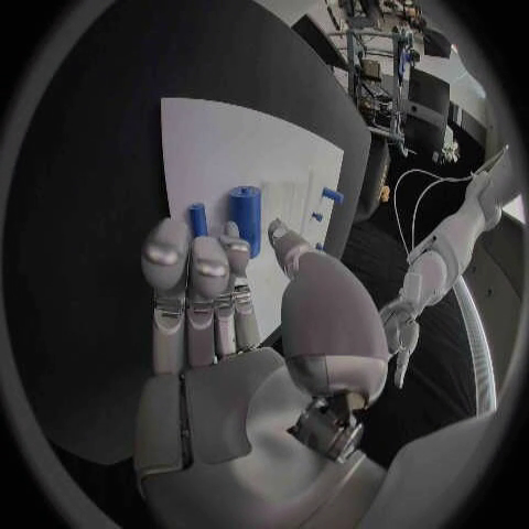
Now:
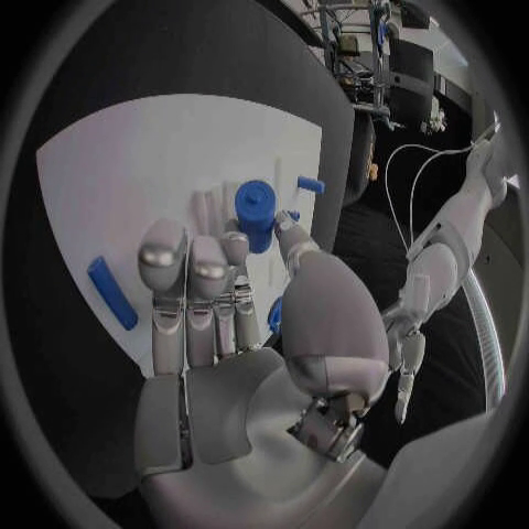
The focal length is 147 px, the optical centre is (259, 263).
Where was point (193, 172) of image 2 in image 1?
[263, 167]
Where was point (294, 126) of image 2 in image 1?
[324, 147]
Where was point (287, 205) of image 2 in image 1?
[313, 207]
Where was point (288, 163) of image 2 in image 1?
[317, 175]
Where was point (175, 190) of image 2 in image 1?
[251, 175]
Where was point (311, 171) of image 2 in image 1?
[331, 185]
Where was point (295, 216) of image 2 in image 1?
[319, 216]
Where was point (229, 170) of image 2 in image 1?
[282, 172]
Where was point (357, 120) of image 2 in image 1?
[373, 143]
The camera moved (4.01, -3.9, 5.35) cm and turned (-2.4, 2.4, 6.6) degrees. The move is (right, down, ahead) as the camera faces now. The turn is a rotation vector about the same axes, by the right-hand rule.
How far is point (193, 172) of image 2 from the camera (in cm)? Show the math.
Same point in image 1: (263, 167)
Lens distortion: too large to triangulate
Estimated depth ≈ 10.4 cm
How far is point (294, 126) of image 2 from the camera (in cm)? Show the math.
Same point in image 1: (324, 147)
Lens distortion: too large to triangulate
Estimated depth ≈ 17.3 cm
